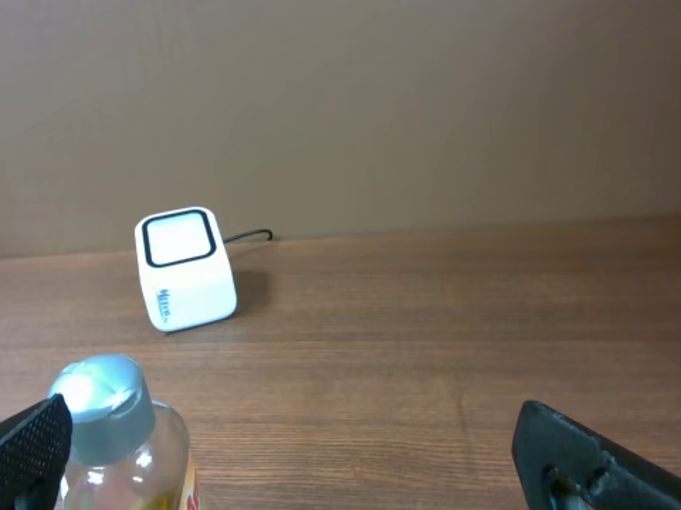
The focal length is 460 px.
(1) In the gripper frame, how far must I translate up or down so I'm aligned with the bottle near column 131, row 466?
Solution: 5.9 cm down
(2) Looking at the image, is the bottle near column 131, row 466 situated on the gripper's left or right?
Solution: left
(3) Along the gripper's forward direction, how far do the fingertips have left to the bottle near column 131, row 466?
Solution: 3.9 cm
